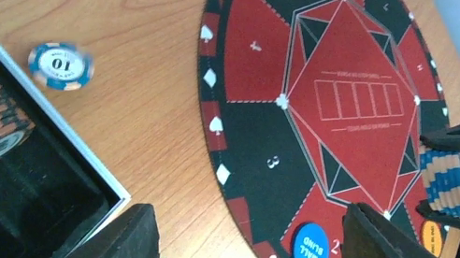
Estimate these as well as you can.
If the blue small-blind disc drifted to the left in the image, would it gain clearance from the chip @ <58, 65>? Format: JSON
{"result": "no"}
If we want the blue small-blind disc and the chip @ <58, 65> less likely to touch, which way should the blue small-blind disc be nudged sideways in the picture, left or right? Format: JSON
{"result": "right"}
Which is safer from a crop that removes the bottom part of the photo, the chip @ <58, 65> or the blue small-blind disc? Format: JSON
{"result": "the chip"}
